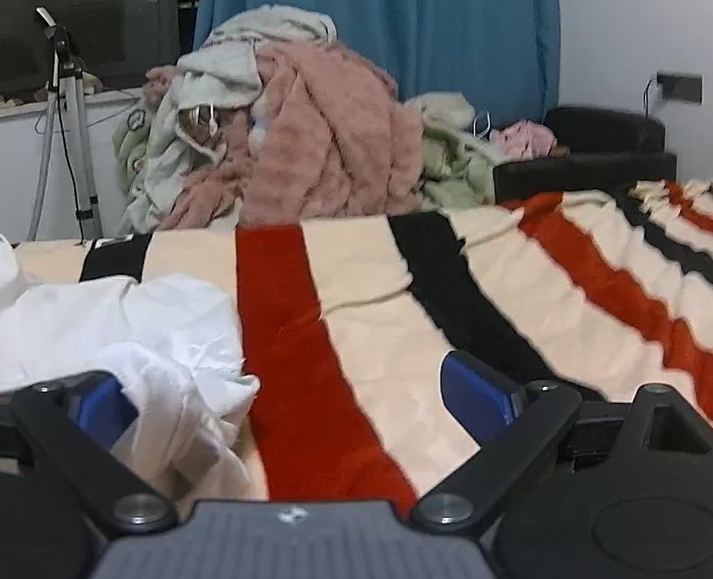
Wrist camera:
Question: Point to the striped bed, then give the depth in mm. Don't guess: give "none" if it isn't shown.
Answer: (497, 305), 543 mm

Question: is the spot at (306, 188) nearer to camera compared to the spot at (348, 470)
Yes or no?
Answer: No.

